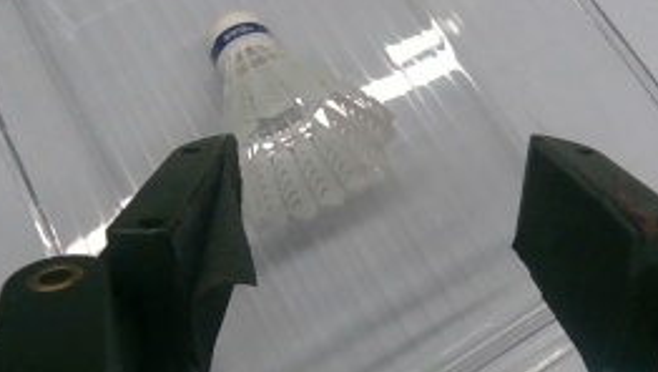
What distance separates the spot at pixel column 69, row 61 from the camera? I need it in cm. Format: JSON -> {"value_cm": 23.3}
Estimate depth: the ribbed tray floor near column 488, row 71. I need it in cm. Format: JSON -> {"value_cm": 23.1}
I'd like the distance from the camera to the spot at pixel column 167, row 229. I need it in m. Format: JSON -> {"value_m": 0.079}
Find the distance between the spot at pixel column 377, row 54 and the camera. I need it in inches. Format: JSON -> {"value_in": 9.2}
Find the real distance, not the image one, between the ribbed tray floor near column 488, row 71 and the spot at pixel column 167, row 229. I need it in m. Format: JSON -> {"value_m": 0.185}
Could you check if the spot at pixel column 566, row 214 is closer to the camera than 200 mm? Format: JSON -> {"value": true}
